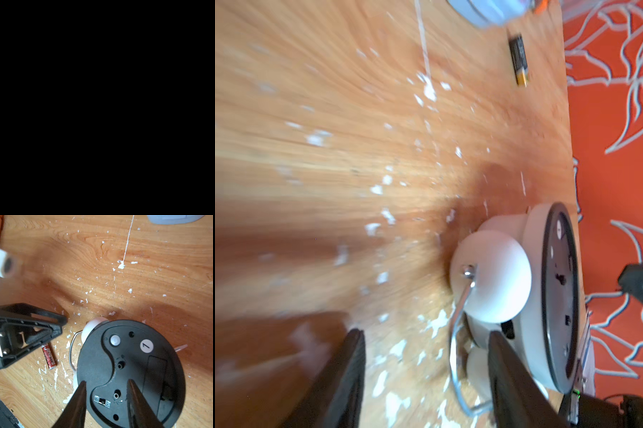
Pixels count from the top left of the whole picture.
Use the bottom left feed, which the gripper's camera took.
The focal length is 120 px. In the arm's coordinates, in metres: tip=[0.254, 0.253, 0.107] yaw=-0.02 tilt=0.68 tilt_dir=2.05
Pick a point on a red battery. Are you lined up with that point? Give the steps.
Red battery: pixel (49, 357)
Going straight down, the gripper lands at: (120, 373)
Error right in the picture ≈ -0.148 m
Error up in the picture ≈ -0.002 m
Picture right, in the arm's axes = (cos(yaw), sin(yaw)) = (cos(-0.02), sin(-0.02)) = (1.000, -0.020)
Picture up, in the arm's axes = (-sin(yaw), cos(yaw)) = (0.020, 1.000)
Move = error right × picture right + error up × picture up = -0.148 × (1.000, -0.020) + (-0.002) × (0.020, 1.000) = (-0.148, 0.001) m
New position = tip + move = (0.254, 0.253) + (-0.148, 0.001) = (0.106, 0.254) m
Distance to move = √((-0.148)² + 0.001²) = 0.148 m
Lined up (within 0.02 m)? 0.148 ≥ 0.02, so no
